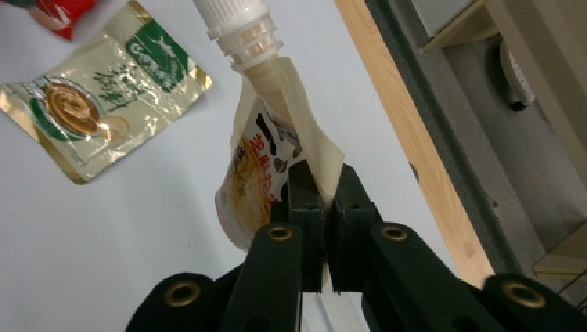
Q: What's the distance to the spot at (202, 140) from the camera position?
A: 35.1 cm
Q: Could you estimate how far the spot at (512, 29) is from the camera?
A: 116.8 cm
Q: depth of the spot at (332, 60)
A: 45.6 cm
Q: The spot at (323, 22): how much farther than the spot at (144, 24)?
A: 13.5 cm
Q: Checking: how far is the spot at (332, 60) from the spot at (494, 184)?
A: 133.6 cm
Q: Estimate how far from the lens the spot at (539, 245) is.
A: 140.7 cm
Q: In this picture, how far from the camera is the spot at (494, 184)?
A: 141.5 cm
